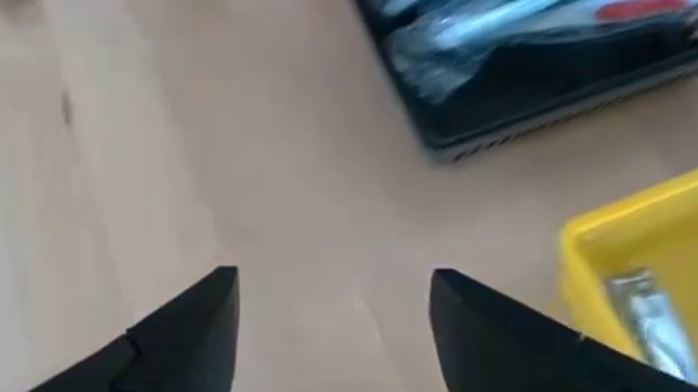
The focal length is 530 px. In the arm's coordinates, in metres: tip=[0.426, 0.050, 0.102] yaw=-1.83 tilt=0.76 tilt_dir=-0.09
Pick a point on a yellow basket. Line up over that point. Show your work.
Yellow basket: at (621, 263)
Going straight down, the gripper lands at: (362, 351)
Error right in the image ≈ 0.103 m
Error up in the image ≈ 0.032 m
Image right, in the arm's axes = (cos(yaw), sin(yaw)) = (cos(-1.83), sin(-1.83)) = (-0.256, -0.967)
Image up, in the arm's axes = (-sin(yaw), cos(yaw)) = (0.967, -0.256)
Move = error right × image right + error up × image up = 0.103 × (-0.256, -0.967) + 0.032 × (0.967, -0.256) = (0.005, -0.108) m
New position = tip + move = (0.426, 0.050) + (0.005, -0.108) = (0.431, -0.058) m
Distance to move = √(0.005² + (-0.108)²) = 0.108 m
Already lined up (within 0.02 m)? 0.108 ≥ 0.02, so no
